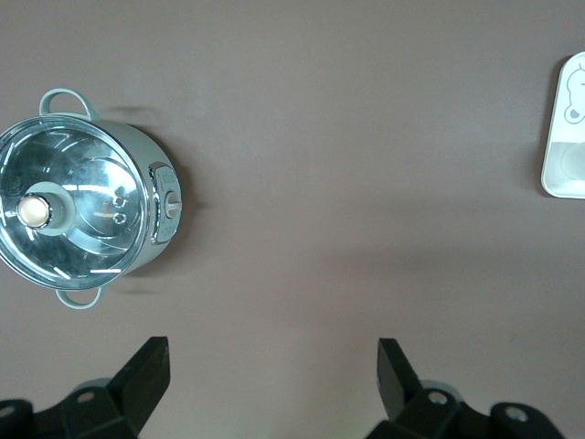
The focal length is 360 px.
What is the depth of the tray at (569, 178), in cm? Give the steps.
Physical size ≈ 20.1 cm
Edges: (562, 67), (562, 198)
Size in pixels = 198 - 67 = 131 px
Depth = focal length · physical size / size in pixels = 360 · 20.1 / 131 = 55.2 cm
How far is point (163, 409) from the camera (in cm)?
68.1
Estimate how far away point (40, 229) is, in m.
0.435
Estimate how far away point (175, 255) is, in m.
0.628
